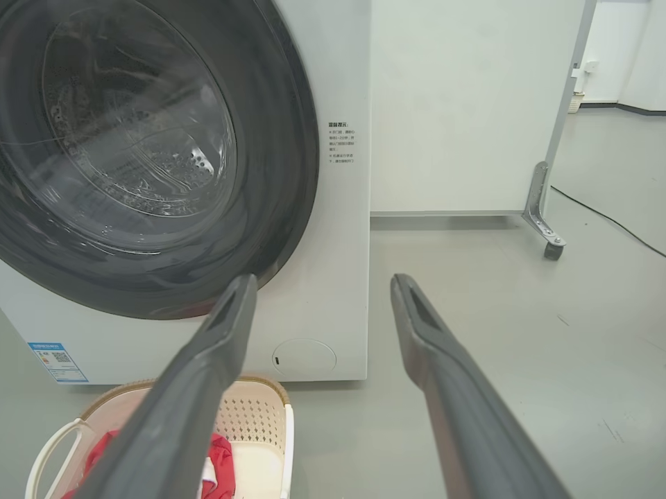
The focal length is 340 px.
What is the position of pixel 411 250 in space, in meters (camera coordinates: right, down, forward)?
(0.247, 0.004, 1.078)

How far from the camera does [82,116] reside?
0.439m

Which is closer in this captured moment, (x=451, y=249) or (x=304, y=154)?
(x=304, y=154)

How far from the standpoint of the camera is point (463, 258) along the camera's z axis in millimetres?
1014

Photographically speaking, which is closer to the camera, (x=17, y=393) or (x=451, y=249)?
(x=17, y=393)

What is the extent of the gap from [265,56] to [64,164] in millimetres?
318

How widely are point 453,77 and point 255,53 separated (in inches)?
28.82

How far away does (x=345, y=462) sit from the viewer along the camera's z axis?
1.662 ft

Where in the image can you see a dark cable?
[647, 245]

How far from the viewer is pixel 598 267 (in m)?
0.916

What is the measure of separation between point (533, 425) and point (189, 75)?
0.699 meters

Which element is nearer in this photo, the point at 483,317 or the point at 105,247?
the point at 105,247

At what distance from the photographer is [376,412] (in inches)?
22.90

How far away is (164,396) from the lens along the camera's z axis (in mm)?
66

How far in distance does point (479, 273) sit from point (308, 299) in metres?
0.612

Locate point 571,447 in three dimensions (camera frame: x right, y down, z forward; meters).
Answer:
(0.369, 0.305, 0.494)

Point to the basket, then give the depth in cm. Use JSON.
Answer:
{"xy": [252, 416], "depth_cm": 50.7}

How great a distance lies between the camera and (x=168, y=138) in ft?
1.480

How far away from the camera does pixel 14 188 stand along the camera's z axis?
0.443m
